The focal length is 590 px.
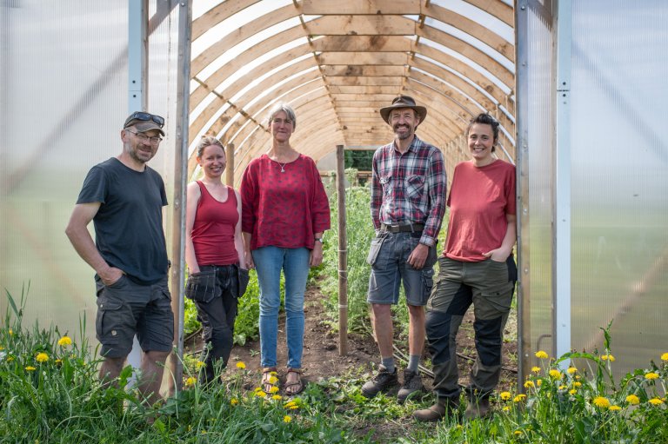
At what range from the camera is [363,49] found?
8.12 m

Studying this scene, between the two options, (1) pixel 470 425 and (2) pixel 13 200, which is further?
(2) pixel 13 200

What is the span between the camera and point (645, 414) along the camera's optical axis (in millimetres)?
2551

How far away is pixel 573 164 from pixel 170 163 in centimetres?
238

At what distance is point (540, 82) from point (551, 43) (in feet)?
0.78

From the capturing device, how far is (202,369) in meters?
3.86

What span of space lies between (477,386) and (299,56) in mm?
6188

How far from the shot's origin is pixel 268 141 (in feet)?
42.2

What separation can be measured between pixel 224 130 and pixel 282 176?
641 centimetres

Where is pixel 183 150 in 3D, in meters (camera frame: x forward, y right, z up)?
(3.52, -0.90, 0.43)

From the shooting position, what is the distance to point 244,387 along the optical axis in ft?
14.5

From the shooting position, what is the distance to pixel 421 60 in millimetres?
9102

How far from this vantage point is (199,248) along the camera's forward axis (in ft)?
12.6

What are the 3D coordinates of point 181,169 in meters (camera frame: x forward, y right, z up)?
(3.51, -0.91, 0.31)

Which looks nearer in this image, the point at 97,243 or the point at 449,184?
the point at 97,243

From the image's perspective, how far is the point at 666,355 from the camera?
2467 mm

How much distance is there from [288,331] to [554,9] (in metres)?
2.67

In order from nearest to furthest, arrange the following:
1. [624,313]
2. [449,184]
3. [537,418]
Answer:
[537,418]
[624,313]
[449,184]

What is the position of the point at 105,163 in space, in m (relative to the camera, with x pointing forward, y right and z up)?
(2.99, -1.16, 0.30)

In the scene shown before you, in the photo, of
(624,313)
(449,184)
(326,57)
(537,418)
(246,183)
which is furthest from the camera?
(449,184)

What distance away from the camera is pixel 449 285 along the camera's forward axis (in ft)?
12.1

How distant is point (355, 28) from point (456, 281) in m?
4.80
